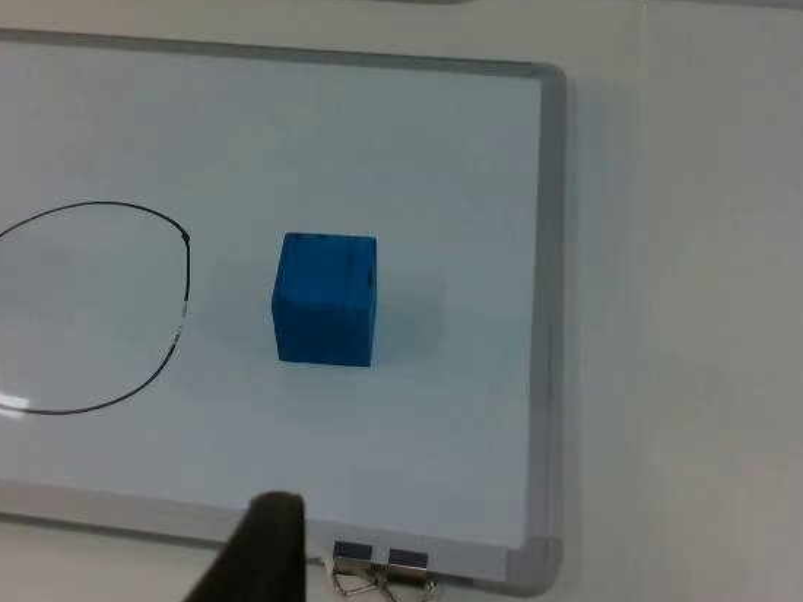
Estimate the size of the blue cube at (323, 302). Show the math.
Actual size ~ 6.6 cm
Edges: (320, 362), (328, 235)
Size in the image = sqrt((328 - 320)**2 + (362 - 235)**2) = 127 px
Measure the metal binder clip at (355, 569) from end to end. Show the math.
Actual size ~ 2.1 cm
Edges: (355, 544), (355, 593)
Size in the image = 593 - 544 = 49 px
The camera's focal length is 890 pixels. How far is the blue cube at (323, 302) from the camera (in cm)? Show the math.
Distance = focal length * actual size / size in the image = 890 * 6.6 / 127 = 46.3 cm
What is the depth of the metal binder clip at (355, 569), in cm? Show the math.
Distance = focal length * actual size / size in the image = 890 * 2.1 / 49 = 38.1 cm
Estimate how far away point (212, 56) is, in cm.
65.8
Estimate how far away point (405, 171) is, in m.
0.568
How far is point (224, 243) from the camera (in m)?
0.530
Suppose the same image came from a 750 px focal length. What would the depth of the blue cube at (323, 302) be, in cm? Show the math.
Distance = focal length * actual size / size in the image = 750 * 6.6 / 127 = 39.0 cm
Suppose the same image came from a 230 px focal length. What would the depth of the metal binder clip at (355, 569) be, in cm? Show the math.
Distance = focal length * actual size / size in the image = 230 * 2.1 / 49 = 9.9 cm
